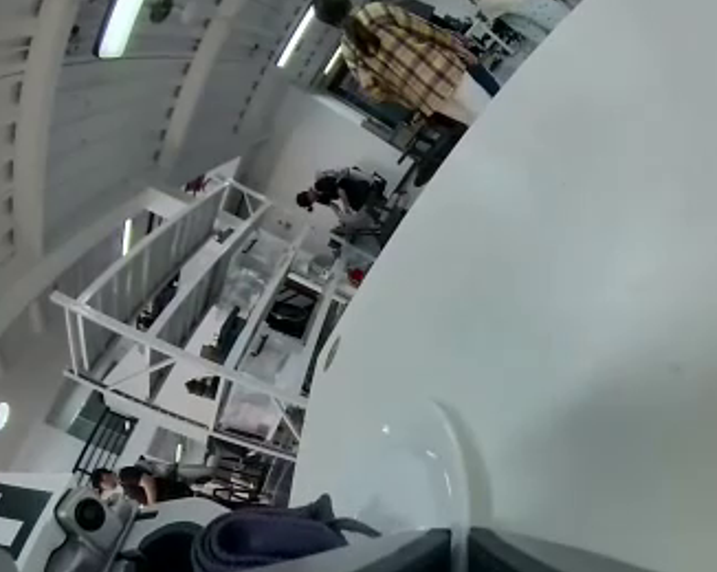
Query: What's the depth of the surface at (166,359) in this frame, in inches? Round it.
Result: 73
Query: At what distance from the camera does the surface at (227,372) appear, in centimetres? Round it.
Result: 177
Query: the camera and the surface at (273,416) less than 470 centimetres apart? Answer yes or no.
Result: Yes
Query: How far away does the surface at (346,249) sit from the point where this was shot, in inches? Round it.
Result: 137
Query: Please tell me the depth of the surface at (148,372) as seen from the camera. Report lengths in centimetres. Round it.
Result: 181
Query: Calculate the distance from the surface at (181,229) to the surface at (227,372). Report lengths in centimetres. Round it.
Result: 152
